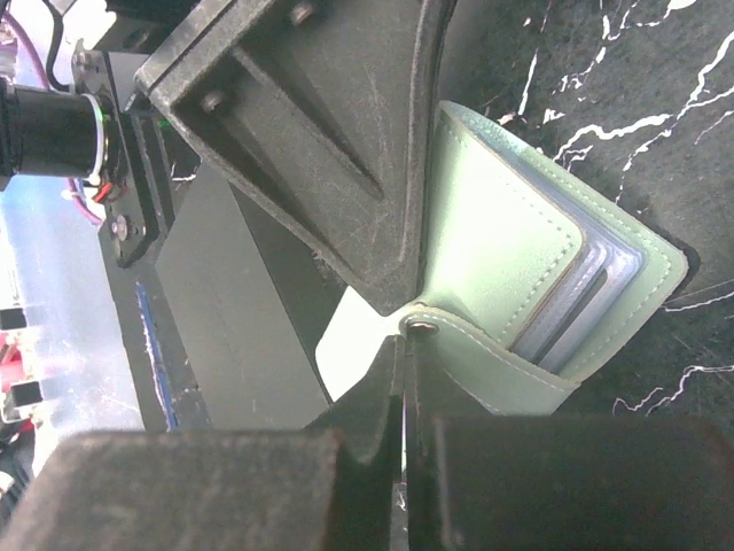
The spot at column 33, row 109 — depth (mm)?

363 millimetres

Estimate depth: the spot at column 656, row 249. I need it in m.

0.118 metres

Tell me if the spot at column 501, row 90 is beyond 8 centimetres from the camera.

Yep

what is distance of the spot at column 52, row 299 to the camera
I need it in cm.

61.0 centimetres

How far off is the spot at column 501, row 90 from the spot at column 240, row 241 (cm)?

13.1 centimetres

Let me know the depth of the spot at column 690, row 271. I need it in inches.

4.6 inches

